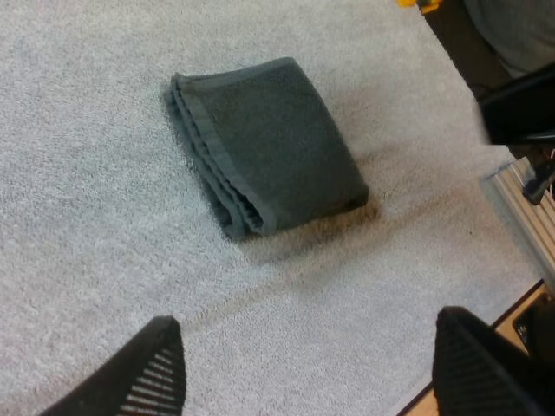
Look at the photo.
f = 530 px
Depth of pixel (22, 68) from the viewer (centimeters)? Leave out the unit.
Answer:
37.6
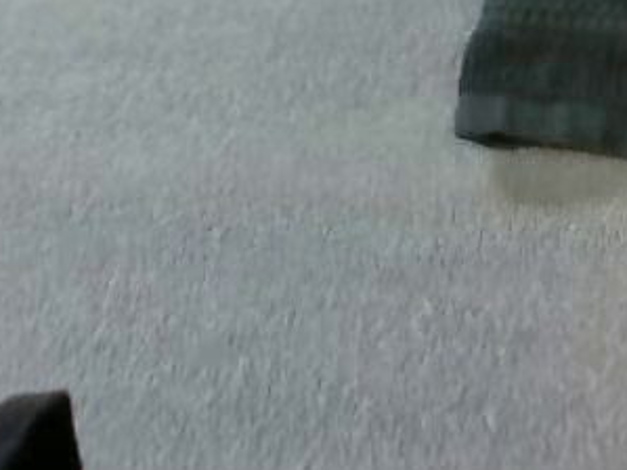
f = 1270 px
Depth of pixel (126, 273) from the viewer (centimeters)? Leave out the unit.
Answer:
53.3
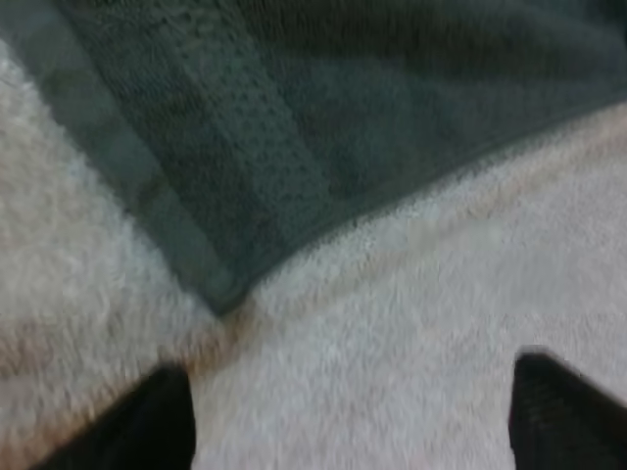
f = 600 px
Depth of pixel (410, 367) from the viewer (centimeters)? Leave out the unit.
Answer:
24.1
